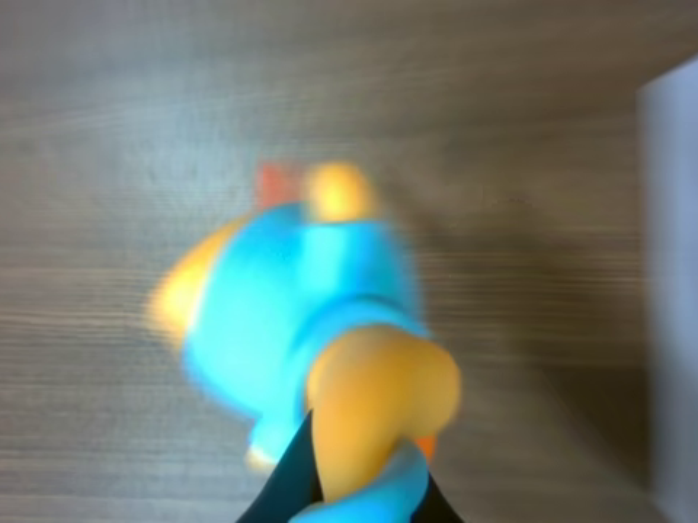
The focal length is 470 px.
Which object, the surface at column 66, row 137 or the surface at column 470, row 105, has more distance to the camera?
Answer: the surface at column 66, row 137
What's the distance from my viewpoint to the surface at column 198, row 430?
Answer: about 26.2 cm
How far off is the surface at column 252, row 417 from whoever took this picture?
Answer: about 25.6 cm
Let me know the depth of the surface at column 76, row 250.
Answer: about 26.5 cm
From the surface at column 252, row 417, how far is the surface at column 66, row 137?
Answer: about 18.4 cm
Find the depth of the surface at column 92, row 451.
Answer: about 27.5 cm
